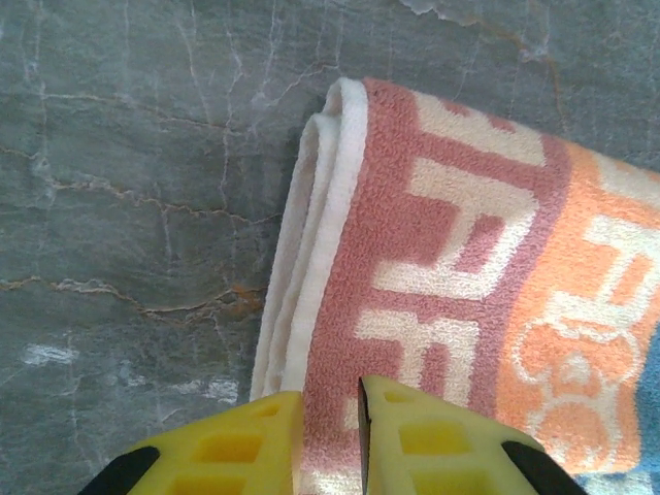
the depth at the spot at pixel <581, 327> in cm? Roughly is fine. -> 13 centimeters
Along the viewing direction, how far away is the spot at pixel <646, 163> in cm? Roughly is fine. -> 15 centimeters
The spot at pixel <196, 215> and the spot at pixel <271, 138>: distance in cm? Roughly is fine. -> 3 centimeters
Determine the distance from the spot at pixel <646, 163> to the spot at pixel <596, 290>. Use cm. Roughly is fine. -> 6 centimeters
